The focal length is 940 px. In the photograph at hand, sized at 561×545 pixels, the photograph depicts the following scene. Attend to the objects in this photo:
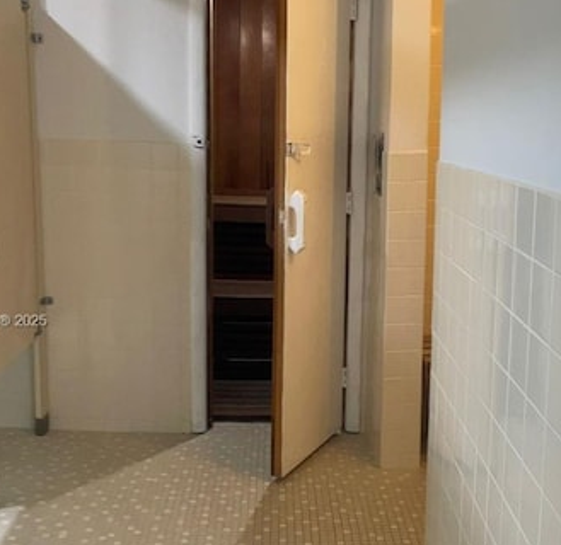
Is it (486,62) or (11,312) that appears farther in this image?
(11,312)

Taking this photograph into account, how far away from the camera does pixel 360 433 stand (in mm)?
3783

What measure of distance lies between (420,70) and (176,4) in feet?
3.31

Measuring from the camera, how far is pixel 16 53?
341 cm

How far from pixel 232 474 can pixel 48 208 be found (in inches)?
49.8

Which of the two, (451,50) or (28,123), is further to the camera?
(28,123)

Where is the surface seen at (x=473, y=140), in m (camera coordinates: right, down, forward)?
(0.37, -0.25, 1.79)

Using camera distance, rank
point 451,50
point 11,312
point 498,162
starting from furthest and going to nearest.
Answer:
point 11,312, point 451,50, point 498,162

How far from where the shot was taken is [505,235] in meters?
1.54

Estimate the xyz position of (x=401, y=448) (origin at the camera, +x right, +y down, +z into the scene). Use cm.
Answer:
(45, 65, 343)

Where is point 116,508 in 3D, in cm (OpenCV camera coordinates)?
(-53, 77, 310)

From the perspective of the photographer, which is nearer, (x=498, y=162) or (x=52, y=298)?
(x=498, y=162)

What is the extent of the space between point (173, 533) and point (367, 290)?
4.23ft

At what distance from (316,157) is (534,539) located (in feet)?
7.27

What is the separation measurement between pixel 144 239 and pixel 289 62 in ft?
3.49

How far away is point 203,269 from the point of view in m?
3.83

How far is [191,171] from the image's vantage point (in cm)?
376

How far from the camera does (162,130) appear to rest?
12.3 feet

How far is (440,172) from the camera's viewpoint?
2.08m

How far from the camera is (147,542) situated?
2846 mm

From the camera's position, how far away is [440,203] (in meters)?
2.07

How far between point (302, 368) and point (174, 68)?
126cm

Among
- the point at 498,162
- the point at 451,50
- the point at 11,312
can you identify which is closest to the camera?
the point at 498,162
